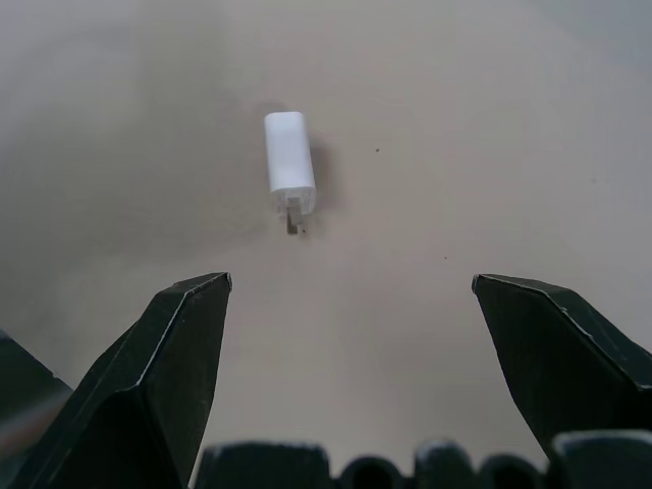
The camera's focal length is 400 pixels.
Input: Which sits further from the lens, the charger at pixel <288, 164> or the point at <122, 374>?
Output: The charger at pixel <288, 164> is more distant.
